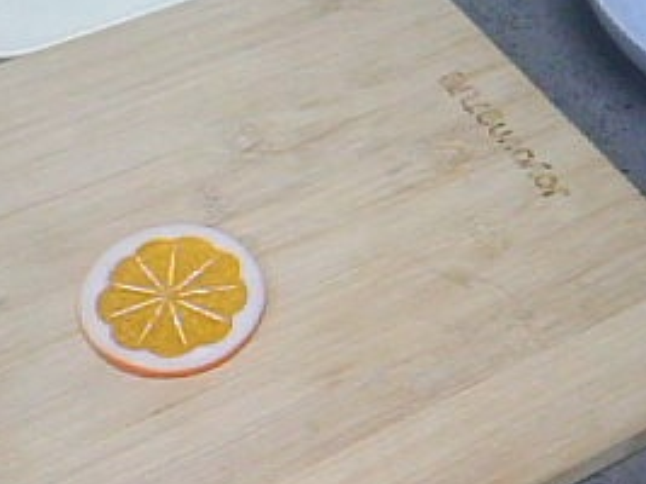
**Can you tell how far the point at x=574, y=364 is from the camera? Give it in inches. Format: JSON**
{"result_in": 13.9}

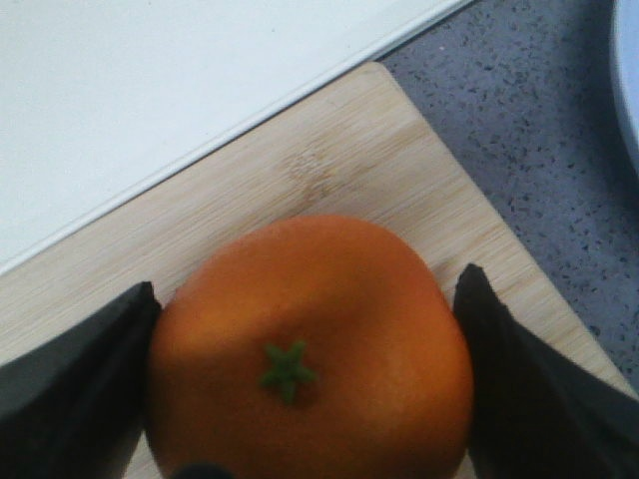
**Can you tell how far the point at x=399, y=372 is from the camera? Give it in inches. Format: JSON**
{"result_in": 3.3}

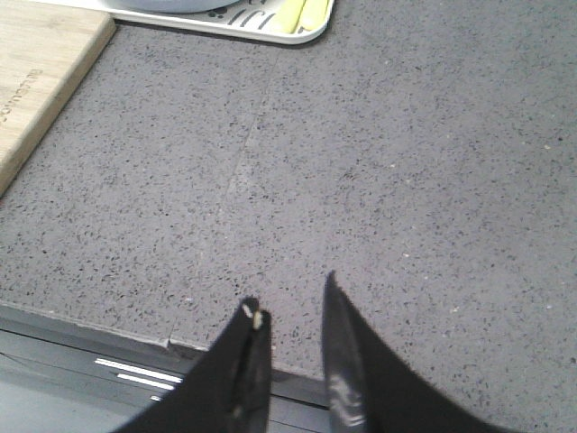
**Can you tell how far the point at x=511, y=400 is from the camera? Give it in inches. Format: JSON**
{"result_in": 9.6}

